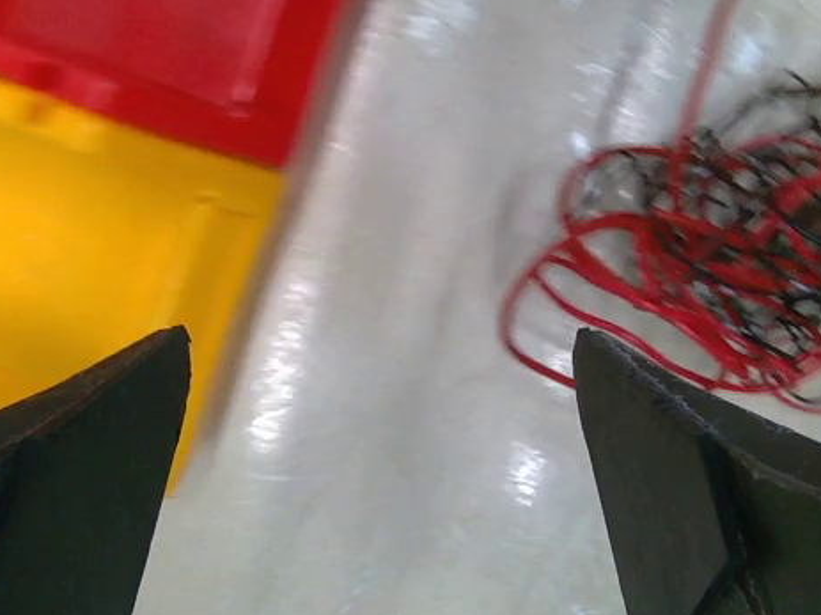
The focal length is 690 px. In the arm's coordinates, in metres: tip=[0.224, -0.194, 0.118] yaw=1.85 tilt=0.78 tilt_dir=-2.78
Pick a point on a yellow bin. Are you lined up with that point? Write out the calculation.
Yellow bin: at (22, 234)
Going straight down, the gripper lands at: (414, 280)
Error right in the picture ≈ -0.147 m
Error up in the picture ≈ 0.016 m
Picture right, in the arm's axes = (cos(yaw), sin(yaw)) = (cos(1.85), sin(1.85)) = (-0.276, 0.961)
Picture up, in the arm's axes = (-sin(yaw), cos(yaw)) = (-0.961, -0.276)
Move = error right × picture right + error up × picture up = -0.147 × (-0.276, 0.961) + 0.016 × (-0.961, -0.276) = (0.025, -0.146) m
Target = tip + move = (0.224, -0.194) + (0.025, -0.146) = (0.249, -0.340) m
Length of the move = √(0.025² + (-0.146)²) = 0.148 m
Lined up (within 0.02 m)? 0.148 ≥ 0.02, so no
